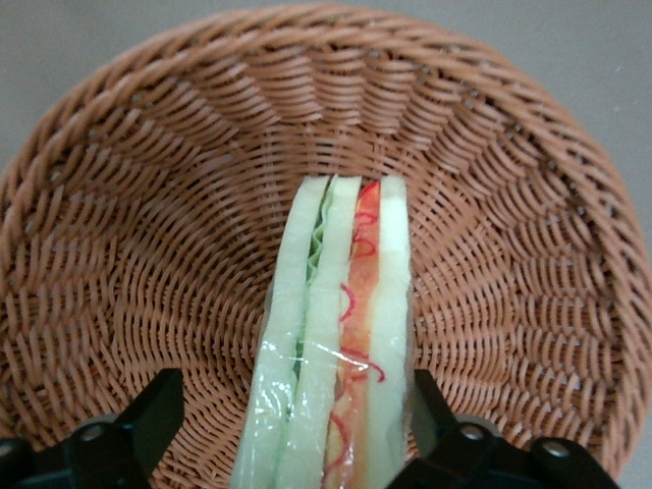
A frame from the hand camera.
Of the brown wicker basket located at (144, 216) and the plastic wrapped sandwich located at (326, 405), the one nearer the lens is the plastic wrapped sandwich.
